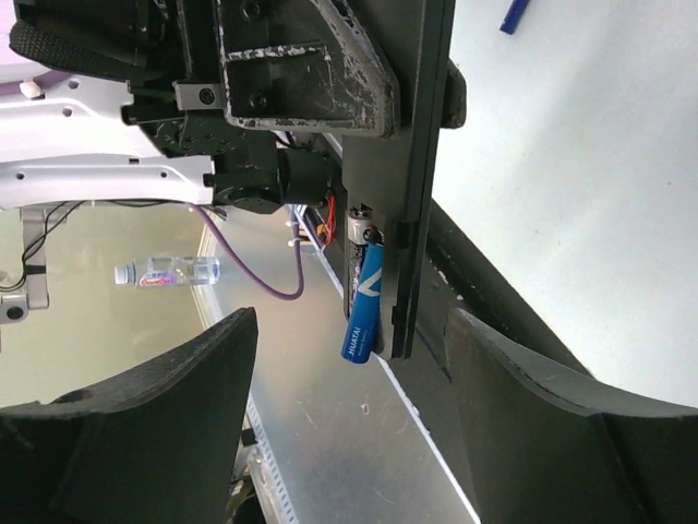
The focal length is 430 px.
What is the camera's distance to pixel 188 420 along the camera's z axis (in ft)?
0.28

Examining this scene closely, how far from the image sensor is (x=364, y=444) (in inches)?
19.07

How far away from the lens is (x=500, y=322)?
34.4 cm

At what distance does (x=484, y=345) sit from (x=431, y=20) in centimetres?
7.7

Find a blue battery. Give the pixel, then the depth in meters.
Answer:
[363, 300], 0.144 meters

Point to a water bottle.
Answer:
(164, 270)

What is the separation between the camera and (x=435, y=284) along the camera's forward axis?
0.39 meters

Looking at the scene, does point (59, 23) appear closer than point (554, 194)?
Yes

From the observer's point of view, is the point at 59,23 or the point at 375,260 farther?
the point at 59,23

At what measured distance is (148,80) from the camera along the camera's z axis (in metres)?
0.24

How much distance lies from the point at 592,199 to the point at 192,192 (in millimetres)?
337

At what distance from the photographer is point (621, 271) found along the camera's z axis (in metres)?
0.26

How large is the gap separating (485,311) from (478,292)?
18 mm

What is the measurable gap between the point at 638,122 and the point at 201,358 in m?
0.28

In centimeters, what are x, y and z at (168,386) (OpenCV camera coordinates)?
(-3.4, 2.3, 7.9)

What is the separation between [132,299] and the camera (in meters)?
1.07

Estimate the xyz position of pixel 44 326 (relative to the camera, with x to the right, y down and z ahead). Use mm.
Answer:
(-711, 143, 968)

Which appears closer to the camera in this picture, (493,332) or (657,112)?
(493,332)

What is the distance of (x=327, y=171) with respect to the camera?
485mm
